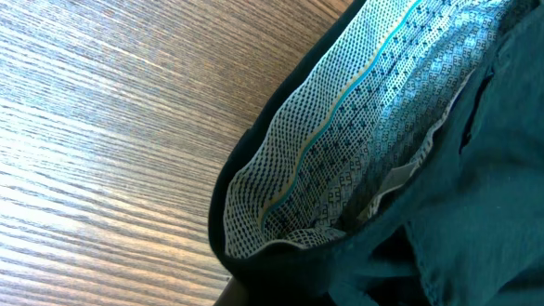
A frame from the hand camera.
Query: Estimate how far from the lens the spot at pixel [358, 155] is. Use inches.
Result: about 6.1 in
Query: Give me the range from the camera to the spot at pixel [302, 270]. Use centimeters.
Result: about 7.4 cm
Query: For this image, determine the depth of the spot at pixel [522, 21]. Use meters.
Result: about 0.167 m
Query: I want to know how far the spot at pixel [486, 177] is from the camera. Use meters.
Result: about 0.203 m
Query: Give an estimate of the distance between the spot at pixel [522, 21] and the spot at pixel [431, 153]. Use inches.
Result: about 3.6 in
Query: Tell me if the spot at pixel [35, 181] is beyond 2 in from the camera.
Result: yes
